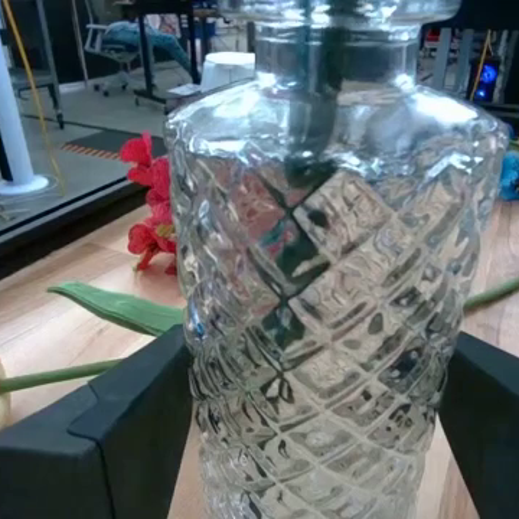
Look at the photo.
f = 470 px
If you slide a card upward over the picture from the bottom, which of the vase at x=335, y=163 or the stem at x=38, y=379 disappears sooner?
the stem
When the stem at x=38, y=379 is pulled away from the vase at x=335, y=163, which side of the stem at x=38, y=379 goes last, left or right?
right
Reading the objects left to right like words in a sentence, does the stem at x=38, y=379 come before or after the vase at x=335, y=163?
before
